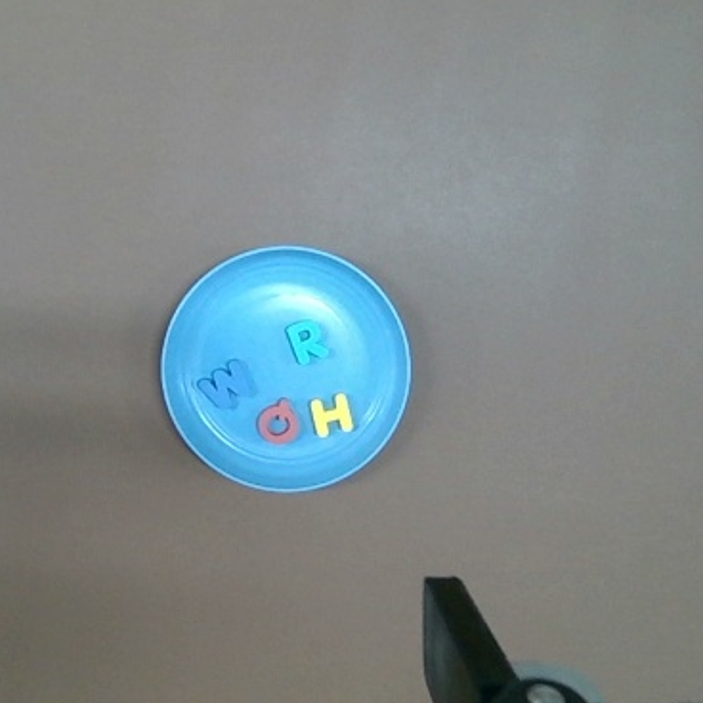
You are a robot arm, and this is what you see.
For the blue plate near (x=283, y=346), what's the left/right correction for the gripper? I'd say 3.7 cm right.
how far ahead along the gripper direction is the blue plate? 44.2 cm from the fingertips.
